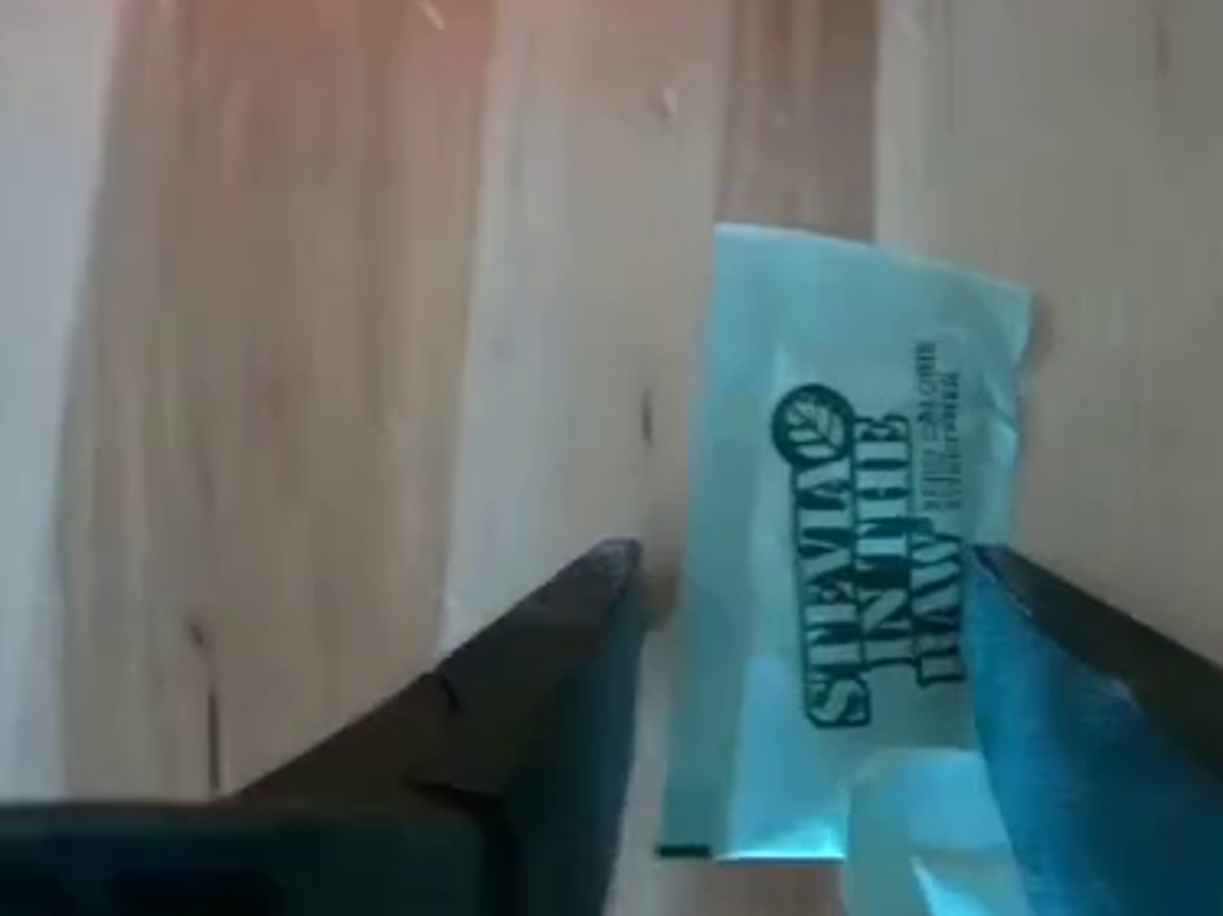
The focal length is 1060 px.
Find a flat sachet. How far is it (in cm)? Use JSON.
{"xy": [861, 475], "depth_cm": 10.9}
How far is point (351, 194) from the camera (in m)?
0.12
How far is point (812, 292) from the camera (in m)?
0.11
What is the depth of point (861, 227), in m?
0.11
